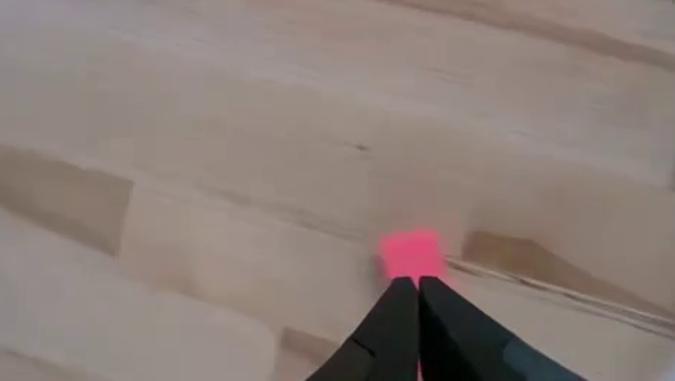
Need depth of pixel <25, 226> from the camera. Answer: 196 mm
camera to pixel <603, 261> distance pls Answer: 159 mm
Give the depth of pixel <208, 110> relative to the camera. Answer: 180 mm
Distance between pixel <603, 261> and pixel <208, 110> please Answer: 152 mm
